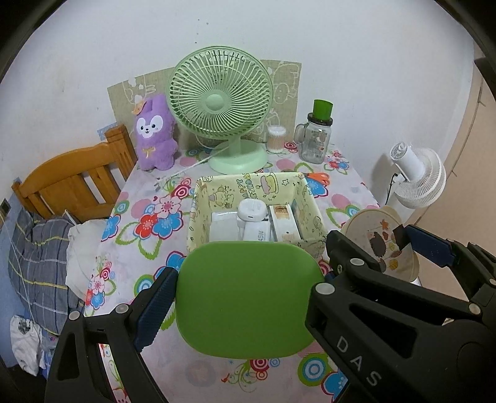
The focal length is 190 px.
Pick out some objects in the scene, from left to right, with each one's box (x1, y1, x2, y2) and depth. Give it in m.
purple plush toy: [135, 94, 178, 170]; 0.468 m
green desk fan: [167, 46, 273, 174]; 0.291 m
fabric storage basket: [187, 172, 327, 259]; 0.359 m
white small box: [243, 221, 270, 241]; 0.330 m
cotton swab container: [267, 126, 286, 153]; 0.520 m
white small box: [269, 204, 301, 242]; 0.359 m
glass mason jar mug: [294, 113, 333, 164]; 0.475 m
orange scissors: [305, 172, 330, 186]; 0.490 m
white round container: [341, 206, 419, 282]; 0.121 m

